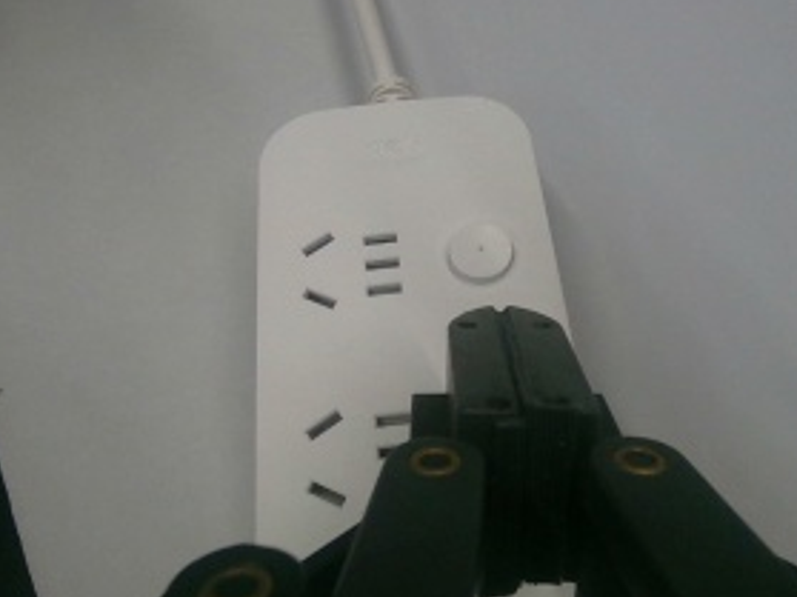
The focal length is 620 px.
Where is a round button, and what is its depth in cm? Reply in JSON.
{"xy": [478, 249], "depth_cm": 13.9}
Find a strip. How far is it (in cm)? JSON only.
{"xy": [401, 264], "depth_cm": 14.0}
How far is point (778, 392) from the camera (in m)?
0.158
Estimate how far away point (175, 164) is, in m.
0.191
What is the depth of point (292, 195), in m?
0.148
